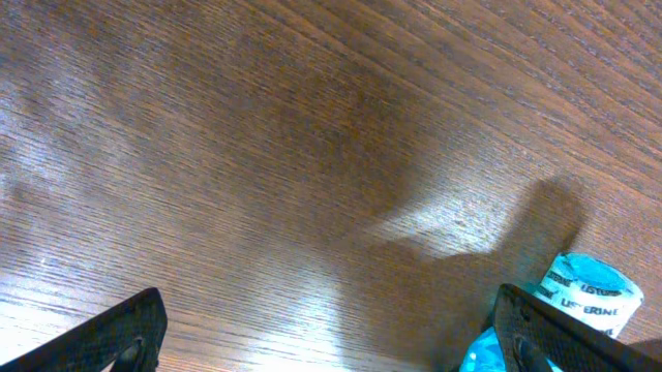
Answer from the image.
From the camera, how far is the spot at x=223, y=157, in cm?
12.9
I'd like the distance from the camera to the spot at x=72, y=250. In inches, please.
5.7
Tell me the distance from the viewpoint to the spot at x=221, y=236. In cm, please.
14.6
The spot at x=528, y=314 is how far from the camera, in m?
0.079
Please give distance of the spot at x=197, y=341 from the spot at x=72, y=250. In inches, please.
2.9
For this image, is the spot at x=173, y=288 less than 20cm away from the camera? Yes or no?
yes
